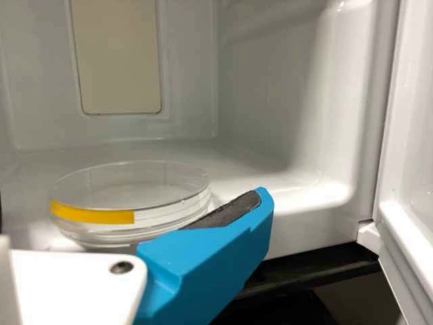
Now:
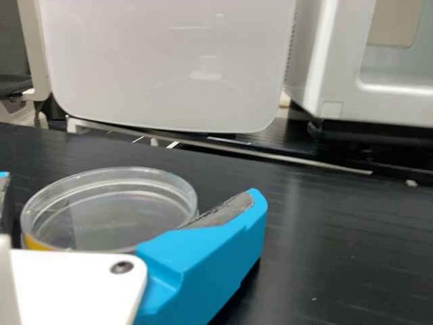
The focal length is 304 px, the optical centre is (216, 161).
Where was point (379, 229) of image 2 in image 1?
out of view
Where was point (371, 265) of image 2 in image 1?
out of view
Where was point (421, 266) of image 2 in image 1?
out of view
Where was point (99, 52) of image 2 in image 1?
out of view
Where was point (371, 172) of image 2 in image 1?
out of view
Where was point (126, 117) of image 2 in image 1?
out of view
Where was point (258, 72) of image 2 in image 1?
out of view
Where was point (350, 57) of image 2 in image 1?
out of view
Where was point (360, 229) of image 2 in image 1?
out of view
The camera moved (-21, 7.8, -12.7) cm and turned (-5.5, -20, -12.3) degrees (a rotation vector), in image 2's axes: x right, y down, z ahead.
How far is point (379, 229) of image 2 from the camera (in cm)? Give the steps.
Same point in image 1: out of view, so can't triangulate
Estimated depth ≈ 19.8 cm
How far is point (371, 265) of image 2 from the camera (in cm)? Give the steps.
Same point in image 1: out of view, so can't triangulate
Estimated depth ≈ 16.6 cm
